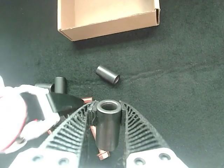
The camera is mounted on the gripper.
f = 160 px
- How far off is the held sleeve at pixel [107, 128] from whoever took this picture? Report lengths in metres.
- 0.122 m
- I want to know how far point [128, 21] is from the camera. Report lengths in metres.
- 0.228 m
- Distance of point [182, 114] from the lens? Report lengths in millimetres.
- 219 mm
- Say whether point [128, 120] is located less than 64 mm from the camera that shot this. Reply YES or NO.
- NO
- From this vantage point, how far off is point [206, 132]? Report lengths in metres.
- 0.206 m
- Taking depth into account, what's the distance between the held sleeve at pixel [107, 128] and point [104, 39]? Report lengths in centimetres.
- 18.0 cm
